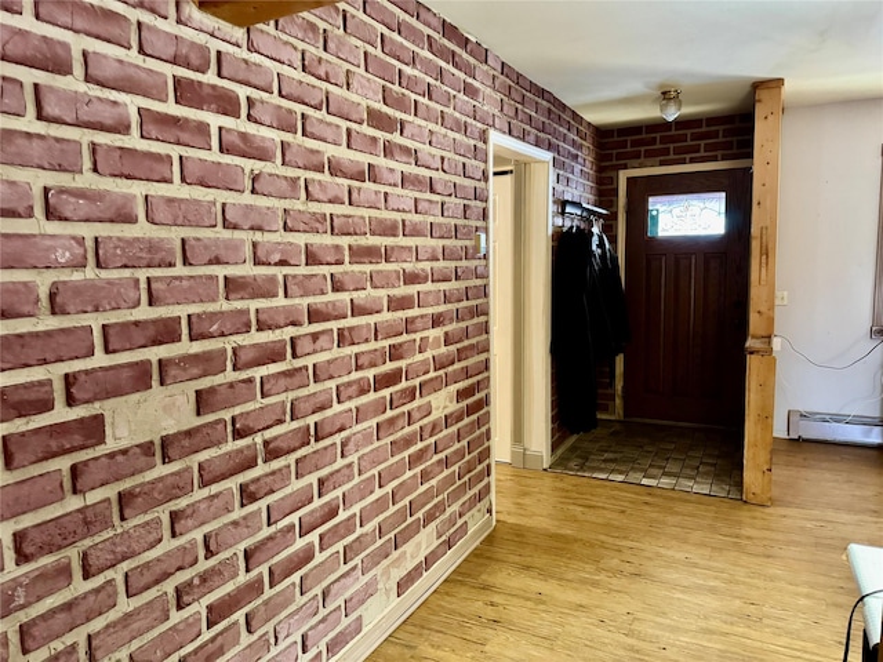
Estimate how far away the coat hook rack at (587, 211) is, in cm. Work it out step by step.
Edges: (559, 207), (610, 214)
True size ≈ 36.5 cm
Apparent size = √((610 - 559)² + (214 - 207)²) = 51 px
Focal length ≈ 600 px
Distance from the camera = focal length × true size / apparent size = 600 × 36.5 / 51 = 429.4 cm
